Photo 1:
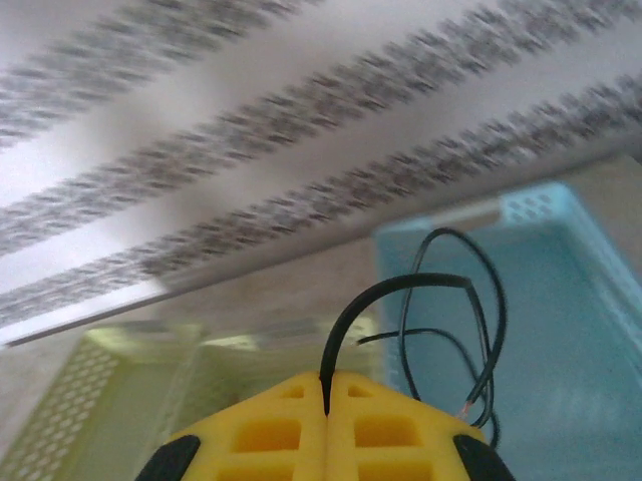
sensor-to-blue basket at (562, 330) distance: 14.9 inches
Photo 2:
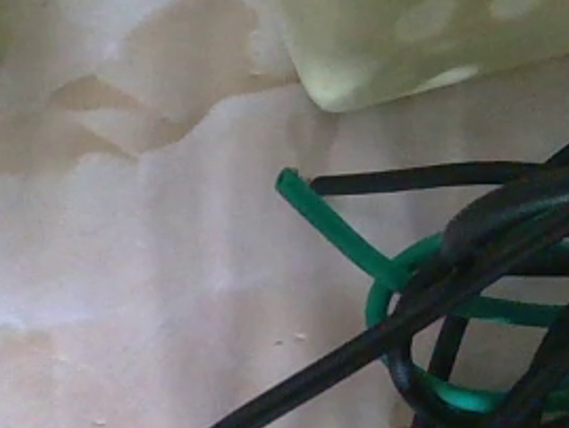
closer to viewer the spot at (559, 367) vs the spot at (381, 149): the spot at (559, 367)
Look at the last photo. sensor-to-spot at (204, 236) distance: 5.3 inches
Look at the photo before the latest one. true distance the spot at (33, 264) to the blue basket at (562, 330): 29.2 inches
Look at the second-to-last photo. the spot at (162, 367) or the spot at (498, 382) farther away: the spot at (162, 367)
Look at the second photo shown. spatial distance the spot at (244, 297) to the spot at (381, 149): 1.4 inches
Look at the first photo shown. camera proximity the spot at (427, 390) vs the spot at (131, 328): the spot at (427, 390)
